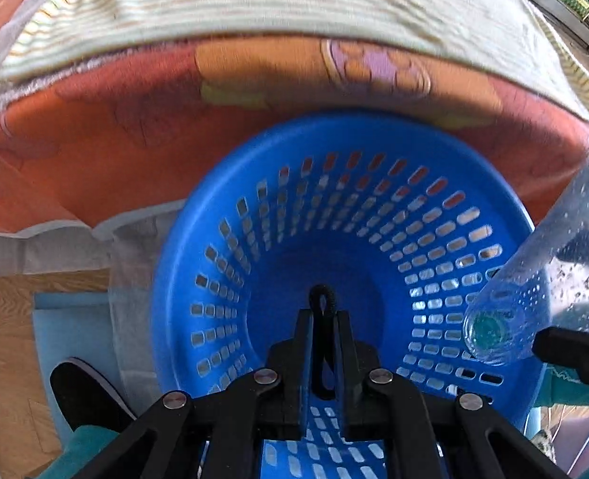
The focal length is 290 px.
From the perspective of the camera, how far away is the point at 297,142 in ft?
0.517

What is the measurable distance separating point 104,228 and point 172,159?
0.144 m

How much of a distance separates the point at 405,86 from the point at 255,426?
0.142m

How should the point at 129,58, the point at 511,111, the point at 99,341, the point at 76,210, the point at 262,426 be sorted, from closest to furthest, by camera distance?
1. the point at 262,426
2. the point at 129,58
3. the point at 511,111
4. the point at 76,210
5. the point at 99,341

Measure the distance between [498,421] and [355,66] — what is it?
0.137m

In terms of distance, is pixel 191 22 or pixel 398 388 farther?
pixel 191 22

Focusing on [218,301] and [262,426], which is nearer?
[262,426]

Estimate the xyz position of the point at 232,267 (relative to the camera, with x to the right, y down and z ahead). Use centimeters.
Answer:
(-5.1, 2.3, 23.5)

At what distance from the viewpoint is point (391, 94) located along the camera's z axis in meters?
0.119

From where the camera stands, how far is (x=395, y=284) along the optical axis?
1.118 ft

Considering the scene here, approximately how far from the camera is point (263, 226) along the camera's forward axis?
245mm

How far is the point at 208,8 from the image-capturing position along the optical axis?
0.339 feet

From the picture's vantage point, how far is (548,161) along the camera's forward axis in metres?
0.169

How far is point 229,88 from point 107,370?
411mm

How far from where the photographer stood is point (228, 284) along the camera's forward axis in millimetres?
239

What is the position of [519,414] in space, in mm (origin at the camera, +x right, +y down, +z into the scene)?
(145, 116, 123)

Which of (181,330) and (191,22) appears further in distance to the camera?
(181,330)

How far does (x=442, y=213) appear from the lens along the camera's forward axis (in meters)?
0.219

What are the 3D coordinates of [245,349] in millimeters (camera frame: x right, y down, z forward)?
(-56, 122, 306)

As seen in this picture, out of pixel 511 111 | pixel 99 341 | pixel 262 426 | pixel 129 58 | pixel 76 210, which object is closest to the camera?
pixel 262 426

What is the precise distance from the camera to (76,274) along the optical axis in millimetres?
356

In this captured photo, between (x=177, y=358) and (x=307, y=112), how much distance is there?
0.460ft

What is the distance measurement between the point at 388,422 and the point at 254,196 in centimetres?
15.2
